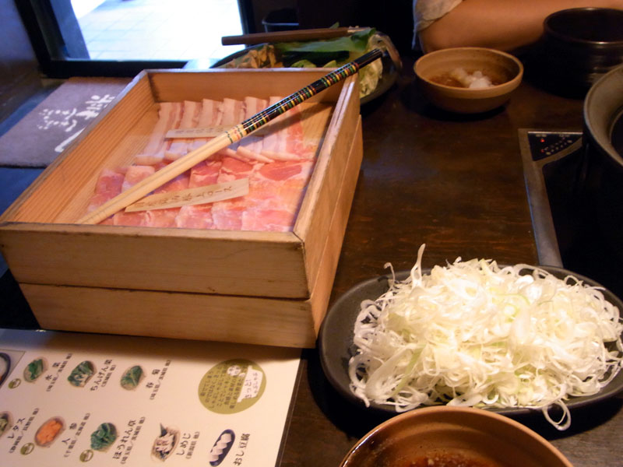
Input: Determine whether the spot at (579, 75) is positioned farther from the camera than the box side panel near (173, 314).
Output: yes
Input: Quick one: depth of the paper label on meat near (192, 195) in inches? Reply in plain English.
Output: It's roughly 20.2 inches from the lens.
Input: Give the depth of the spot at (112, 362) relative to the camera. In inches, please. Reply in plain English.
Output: That's 19.6 inches.
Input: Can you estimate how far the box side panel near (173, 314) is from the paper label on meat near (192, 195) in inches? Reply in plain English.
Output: The distance is about 3.3 inches.
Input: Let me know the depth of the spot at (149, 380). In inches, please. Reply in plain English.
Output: Close to 19.1 inches.
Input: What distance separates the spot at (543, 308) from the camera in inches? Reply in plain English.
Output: Depth: 17.7 inches.
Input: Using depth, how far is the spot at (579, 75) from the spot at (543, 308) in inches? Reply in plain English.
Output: 13.2 inches or so.
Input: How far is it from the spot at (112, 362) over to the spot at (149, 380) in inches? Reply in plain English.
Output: approx 1.2 inches
